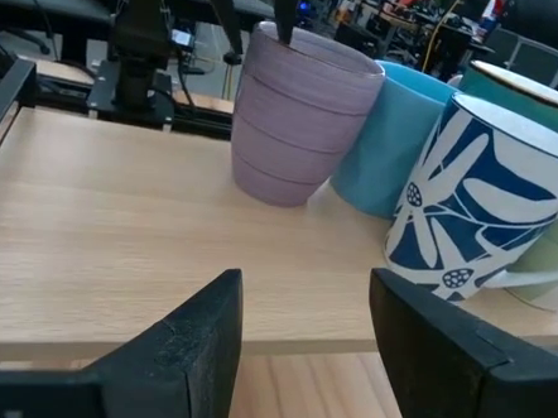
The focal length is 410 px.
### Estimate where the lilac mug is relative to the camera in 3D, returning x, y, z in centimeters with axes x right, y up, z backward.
1.4, 5.2, -24.1

